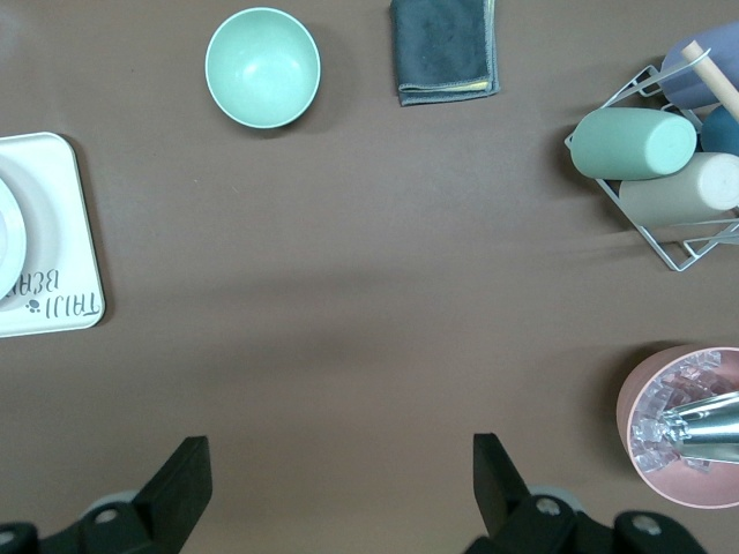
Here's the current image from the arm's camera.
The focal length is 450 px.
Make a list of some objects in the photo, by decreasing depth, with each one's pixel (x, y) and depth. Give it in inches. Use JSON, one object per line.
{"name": "white tray", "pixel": [58, 287], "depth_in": 24.3}
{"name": "white plate", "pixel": [13, 233], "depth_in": 23.0}
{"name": "white wire rack", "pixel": [679, 247], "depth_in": 22.5}
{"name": "clear ice cube", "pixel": [702, 465], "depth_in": 22.0}
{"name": "clear ice cube", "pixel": [678, 397], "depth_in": 21.9}
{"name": "mint green bowl", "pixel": [263, 67], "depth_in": 21.9}
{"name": "clear ice cube", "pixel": [708, 359], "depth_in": 21.8}
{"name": "clear ice cube", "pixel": [646, 461], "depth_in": 21.8}
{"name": "pink bowl", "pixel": [682, 485], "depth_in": 21.8}
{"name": "clear ice cube", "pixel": [651, 431], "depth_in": 21.6}
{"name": "clear ice cube", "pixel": [652, 402], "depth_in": 21.5}
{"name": "blue cloth", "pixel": [445, 51], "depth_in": 21.4}
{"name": "metal scoop", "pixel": [708, 428], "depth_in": 20.5}
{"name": "blue cup", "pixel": [686, 89], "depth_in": 18.5}
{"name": "mint green cup", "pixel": [612, 143], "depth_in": 17.6}
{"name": "wooden stick", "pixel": [710, 74], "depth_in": 15.4}

